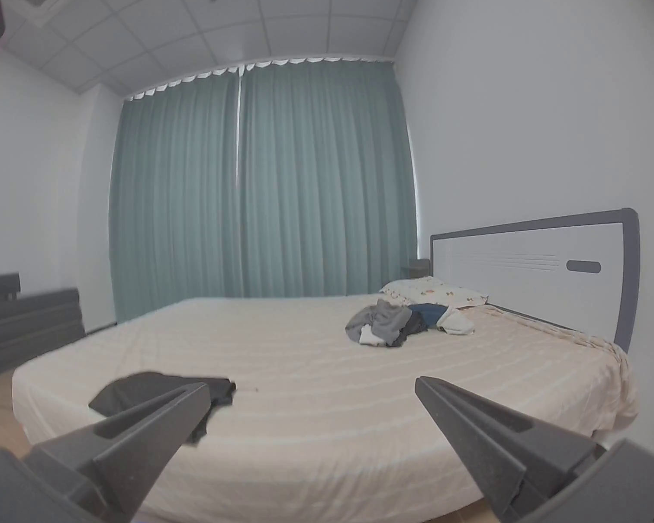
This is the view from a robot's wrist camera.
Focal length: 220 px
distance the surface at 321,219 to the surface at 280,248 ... 0.5m
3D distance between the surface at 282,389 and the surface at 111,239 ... 2.8m
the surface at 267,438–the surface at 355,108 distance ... 2.5m
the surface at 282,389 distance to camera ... 0.5m
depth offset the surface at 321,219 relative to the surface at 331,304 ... 0.6m
